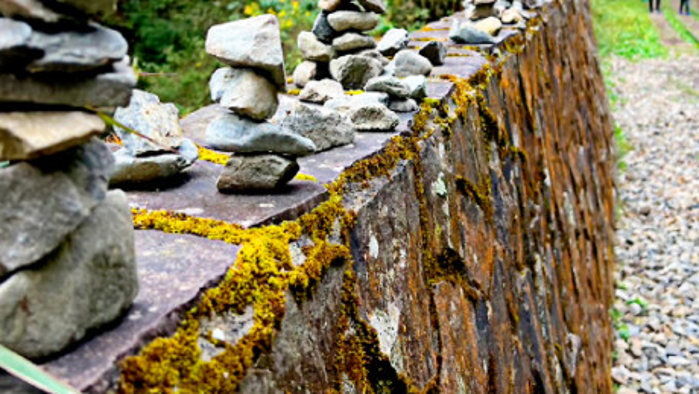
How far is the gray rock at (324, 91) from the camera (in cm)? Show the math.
Edges: (298, 96), (344, 90)
Physical size: about 15.2 cm
Size in the image = sqrt((344 - 298)^2 + (96 - 90)^2) = 46 px
Focal length: about 830 px
Distance = focal length * physical size / size in the image = 830 * 15.2 / 46 = 274.3 cm
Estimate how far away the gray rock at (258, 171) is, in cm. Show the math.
Edges: (219, 175), (297, 172)
Physical size: about 15.5 cm
Size in the image = sqrt((297 - 219)^2 + (175 - 172)^2) = 78 px
Distance = focal length * physical size / size in the image = 830 * 15.5 / 78 = 164.9 cm
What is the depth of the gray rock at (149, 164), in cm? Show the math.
Edges: (113, 168), (197, 157)
Physical size: about 17.6 cm
Size in the image = sqrt((197 - 113)^2 + (168 - 157)^2) = 85 px
Distance = focal length * physical size / size in the image = 830 * 17.6 / 85 = 171.9 cm
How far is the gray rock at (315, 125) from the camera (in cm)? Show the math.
Edges: (285, 102), (346, 145)
Physical size: about 18.2 cm
Size in the image = sqrt((346 - 285)^2 + (145 - 102)^2) = 75 px
Distance = focal length * physical size / size in the image = 830 * 18.2 / 75 = 201.4 cm
